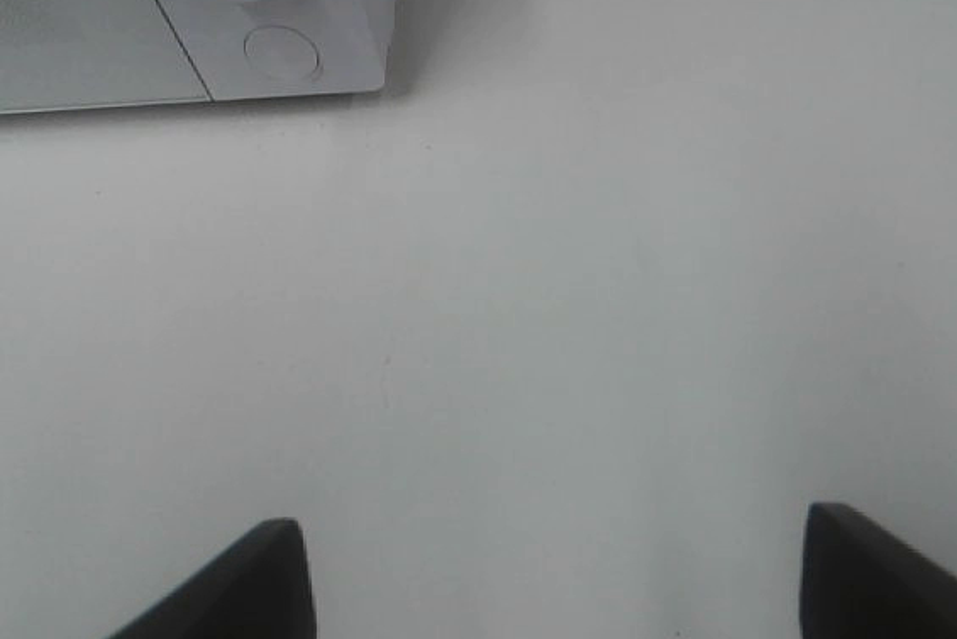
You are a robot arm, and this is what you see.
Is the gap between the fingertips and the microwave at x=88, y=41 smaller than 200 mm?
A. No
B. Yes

A. No

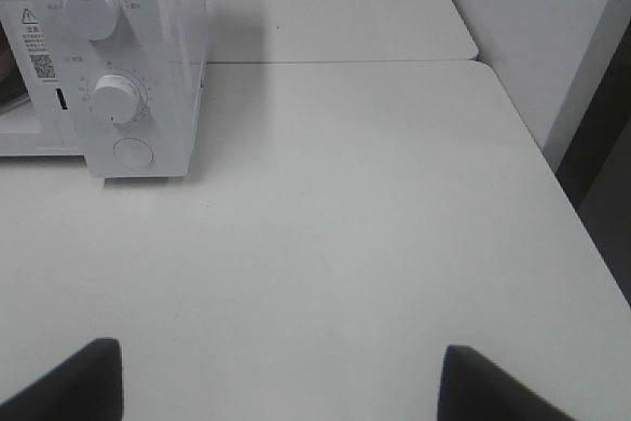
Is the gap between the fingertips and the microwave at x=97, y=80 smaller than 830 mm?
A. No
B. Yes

B. Yes

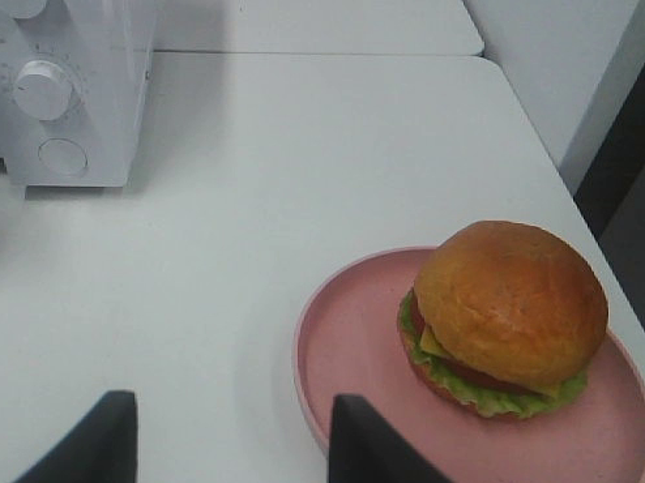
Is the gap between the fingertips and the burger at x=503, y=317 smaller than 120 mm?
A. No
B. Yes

A. No

